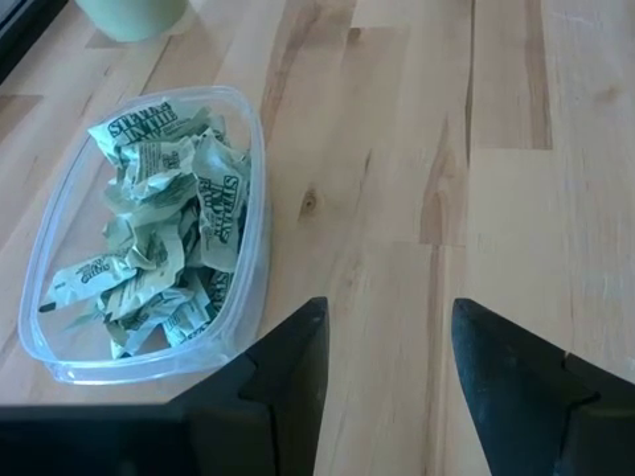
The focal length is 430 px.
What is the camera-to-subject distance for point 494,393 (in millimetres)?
79

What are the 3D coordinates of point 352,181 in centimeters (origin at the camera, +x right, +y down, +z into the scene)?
(2.0, -3.1, 23.6)

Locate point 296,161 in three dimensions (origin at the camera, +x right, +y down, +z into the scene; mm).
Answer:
(-11, -44, 252)

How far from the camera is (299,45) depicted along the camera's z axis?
30.8 centimetres

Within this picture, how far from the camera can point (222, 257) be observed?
19.4 centimetres

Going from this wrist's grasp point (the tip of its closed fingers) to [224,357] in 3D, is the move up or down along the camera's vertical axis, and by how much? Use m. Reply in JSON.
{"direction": "down", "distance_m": 0.032}

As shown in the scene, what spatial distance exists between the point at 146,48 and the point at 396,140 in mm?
223

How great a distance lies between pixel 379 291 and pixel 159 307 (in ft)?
0.32

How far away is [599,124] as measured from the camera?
0.726 feet

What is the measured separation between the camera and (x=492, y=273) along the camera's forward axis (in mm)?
192

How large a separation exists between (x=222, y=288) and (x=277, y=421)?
0.14 m

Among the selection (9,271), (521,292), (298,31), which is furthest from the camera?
(298,31)

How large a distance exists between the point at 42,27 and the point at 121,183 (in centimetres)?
27.6

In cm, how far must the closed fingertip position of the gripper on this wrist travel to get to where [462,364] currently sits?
2.1

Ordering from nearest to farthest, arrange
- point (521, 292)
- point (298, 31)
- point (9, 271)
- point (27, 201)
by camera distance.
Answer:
point (521, 292) < point (9, 271) < point (27, 201) < point (298, 31)

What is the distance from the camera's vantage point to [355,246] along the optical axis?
21.5 cm

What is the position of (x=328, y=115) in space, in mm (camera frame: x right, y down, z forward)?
(7, -76, 266)

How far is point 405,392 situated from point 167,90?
258 millimetres

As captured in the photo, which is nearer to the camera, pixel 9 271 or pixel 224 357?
pixel 224 357

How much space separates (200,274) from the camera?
0.663 feet

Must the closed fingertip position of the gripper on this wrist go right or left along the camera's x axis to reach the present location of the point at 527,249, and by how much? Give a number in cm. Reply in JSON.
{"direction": "right", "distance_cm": 8.0}

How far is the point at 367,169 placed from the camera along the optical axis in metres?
0.24

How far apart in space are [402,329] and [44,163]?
0.848 feet

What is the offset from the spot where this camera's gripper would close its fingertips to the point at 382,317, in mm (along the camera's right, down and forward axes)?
(11, 16, 85)

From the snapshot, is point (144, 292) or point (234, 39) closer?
point (144, 292)

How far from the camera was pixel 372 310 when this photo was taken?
0.20m

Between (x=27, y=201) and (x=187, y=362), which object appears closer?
(x=187, y=362)
